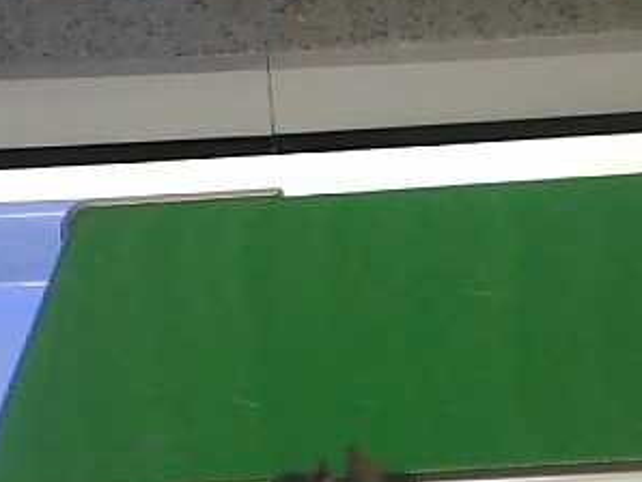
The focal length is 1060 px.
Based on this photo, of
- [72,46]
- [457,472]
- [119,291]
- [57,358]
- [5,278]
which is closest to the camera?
[457,472]

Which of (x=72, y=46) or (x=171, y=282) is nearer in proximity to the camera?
(x=171, y=282)

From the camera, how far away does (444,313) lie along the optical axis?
302mm

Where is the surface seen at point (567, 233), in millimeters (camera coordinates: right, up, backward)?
(79, 2, -338)

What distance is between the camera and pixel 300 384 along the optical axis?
27.7 cm

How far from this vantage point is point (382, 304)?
30.8cm

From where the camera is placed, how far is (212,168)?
1.781 ft

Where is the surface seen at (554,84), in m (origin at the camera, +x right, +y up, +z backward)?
(0.120, 0.080, -0.550)

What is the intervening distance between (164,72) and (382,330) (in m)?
0.280

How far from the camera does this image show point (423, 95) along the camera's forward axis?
1.806 ft

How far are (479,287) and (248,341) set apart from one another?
0.071 meters

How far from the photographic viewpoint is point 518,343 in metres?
0.288

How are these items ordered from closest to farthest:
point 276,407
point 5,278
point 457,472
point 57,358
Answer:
point 457,472, point 276,407, point 57,358, point 5,278

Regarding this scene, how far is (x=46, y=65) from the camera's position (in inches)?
20.83

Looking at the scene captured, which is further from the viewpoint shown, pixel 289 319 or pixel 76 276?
pixel 76 276

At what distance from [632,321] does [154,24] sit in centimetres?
30.6

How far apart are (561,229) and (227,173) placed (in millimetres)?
234

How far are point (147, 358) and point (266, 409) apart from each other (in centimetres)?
4.2

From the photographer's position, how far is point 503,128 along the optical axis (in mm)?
563

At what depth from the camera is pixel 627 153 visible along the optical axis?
533 millimetres

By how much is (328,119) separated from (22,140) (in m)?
0.158

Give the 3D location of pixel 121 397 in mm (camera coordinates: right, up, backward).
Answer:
(-52, -41, -276)
